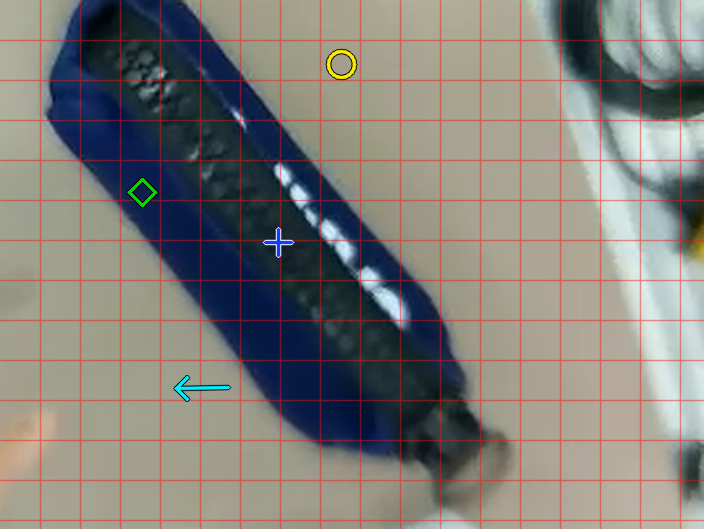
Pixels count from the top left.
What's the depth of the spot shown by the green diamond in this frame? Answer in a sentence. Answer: The spot shown by the green diamond lies at roughly 38.2 cm from the camera.
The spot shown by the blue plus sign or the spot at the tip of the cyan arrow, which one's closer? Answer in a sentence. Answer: Comparing the spot at the tip of the cyan arrow and the spot shown by the blue plus sign, the smaller distance from the camera belongs to the spot shown by the blue plus sign.
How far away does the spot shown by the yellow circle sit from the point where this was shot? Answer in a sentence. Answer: Relative to the camera, the spot shown by the yellow circle sits at a depth of 41.0 cm.
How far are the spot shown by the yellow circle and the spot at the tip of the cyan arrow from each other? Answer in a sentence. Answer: The spot shown by the yellow circle and the spot at the tip of the cyan arrow are 16.0 cm apart.
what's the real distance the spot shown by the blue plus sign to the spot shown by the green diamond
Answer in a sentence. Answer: The Euclidean distance from the spot shown by the blue plus sign to the spot shown by the green diamond measures 8.9 cm.
